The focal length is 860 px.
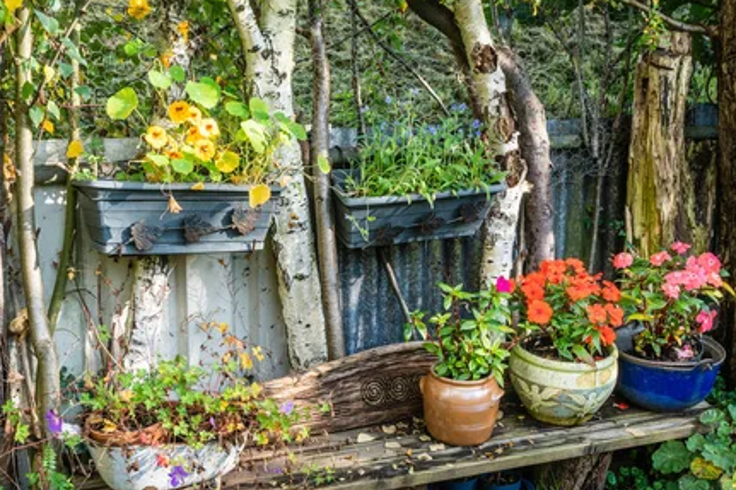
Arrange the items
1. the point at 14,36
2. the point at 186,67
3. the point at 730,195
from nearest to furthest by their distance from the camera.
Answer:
the point at 14,36 → the point at 186,67 → the point at 730,195

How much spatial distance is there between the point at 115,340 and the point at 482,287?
144 cm

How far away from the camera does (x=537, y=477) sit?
138 inches

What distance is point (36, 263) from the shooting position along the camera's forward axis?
260 cm

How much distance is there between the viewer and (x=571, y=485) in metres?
3.42

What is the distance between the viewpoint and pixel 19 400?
110 inches

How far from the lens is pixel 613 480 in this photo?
11.5ft

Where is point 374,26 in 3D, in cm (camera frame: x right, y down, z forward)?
(3, -90, 358)

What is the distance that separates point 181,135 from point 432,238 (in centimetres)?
103

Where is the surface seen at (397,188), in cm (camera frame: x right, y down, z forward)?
(10, -20, 302)

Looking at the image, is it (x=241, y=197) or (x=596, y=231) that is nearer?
(x=241, y=197)

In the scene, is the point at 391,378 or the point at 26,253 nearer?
the point at 26,253

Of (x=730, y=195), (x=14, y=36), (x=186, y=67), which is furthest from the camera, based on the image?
(x=730, y=195)

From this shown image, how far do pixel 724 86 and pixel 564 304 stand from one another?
3.83 feet

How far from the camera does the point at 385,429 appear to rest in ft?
10.4

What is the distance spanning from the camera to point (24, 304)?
2.78 meters

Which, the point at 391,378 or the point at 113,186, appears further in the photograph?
the point at 391,378

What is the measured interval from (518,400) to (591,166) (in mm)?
1068

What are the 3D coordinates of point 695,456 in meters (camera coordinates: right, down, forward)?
(1.26, 0.81, 3.29)

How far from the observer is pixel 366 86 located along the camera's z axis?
413 centimetres

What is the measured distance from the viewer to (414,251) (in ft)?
11.3

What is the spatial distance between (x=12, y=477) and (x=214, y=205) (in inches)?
44.1

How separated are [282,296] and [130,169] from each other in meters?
0.70
